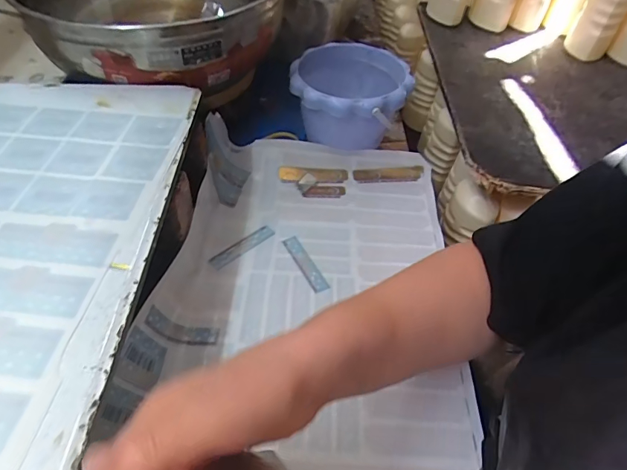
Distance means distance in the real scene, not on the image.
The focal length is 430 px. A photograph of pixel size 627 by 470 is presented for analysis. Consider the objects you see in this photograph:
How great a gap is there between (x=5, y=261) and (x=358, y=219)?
0.356m

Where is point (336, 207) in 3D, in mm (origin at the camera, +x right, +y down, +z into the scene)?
(29, -35, 546)

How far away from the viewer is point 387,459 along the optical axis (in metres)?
0.358

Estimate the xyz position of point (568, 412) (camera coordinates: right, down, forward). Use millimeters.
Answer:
(136, 95, 229)

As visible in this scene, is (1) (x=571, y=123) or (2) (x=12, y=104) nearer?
(2) (x=12, y=104)

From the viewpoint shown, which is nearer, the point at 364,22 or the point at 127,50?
the point at 127,50

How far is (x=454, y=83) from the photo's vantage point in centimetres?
71.8

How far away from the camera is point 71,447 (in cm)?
24.0

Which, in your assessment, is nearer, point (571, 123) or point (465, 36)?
point (571, 123)

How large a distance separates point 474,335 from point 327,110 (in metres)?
0.302

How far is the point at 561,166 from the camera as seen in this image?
60.3 centimetres

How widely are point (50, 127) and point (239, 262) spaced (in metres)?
0.229

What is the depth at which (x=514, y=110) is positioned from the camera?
695 millimetres

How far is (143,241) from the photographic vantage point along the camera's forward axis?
332 mm

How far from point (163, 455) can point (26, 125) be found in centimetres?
37.5

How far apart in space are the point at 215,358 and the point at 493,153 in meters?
0.463

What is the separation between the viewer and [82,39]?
16.96 inches

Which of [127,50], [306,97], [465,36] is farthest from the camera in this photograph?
[465,36]

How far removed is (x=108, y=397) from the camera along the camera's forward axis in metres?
0.343

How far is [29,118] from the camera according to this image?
42.7cm

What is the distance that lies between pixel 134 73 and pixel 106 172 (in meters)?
0.140

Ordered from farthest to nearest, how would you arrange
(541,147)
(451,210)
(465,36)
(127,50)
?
(465,36)
(451,210)
(541,147)
(127,50)

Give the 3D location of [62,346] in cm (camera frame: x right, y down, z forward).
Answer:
(-16.3, 7.2, 27.7)
